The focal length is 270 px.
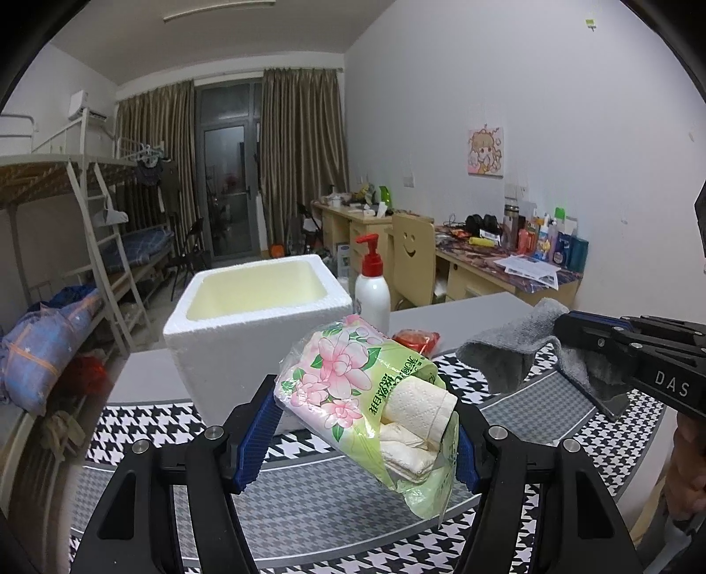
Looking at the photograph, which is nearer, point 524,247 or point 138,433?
point 138,433

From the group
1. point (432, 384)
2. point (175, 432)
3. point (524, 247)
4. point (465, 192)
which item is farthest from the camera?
point (465, 192)

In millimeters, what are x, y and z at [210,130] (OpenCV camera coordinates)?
(-1998, -2437, 2763)

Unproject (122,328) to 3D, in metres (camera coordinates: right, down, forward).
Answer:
(-1.458, 0.133, 1.238)

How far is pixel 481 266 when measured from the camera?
2.872 feet

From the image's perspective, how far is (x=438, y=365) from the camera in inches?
16.10

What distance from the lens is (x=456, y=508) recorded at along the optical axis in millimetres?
200

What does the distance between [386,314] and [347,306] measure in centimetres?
12.0

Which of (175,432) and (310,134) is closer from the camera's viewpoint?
(175,432)

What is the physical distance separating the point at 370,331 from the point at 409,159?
2.392 metres

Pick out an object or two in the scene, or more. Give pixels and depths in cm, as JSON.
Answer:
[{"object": "tissue pack", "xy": [365, 397], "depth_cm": 9.5}, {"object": "box", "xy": [260, 317], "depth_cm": 22.2}]

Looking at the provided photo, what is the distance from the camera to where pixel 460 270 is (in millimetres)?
997

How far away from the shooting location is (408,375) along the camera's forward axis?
3.79 inches

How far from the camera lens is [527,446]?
0.067 meters

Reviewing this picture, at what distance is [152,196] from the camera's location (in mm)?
2656

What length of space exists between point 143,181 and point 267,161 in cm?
169.6

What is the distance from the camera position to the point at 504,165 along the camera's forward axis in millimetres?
1198

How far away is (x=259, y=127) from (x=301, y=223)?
1563mm
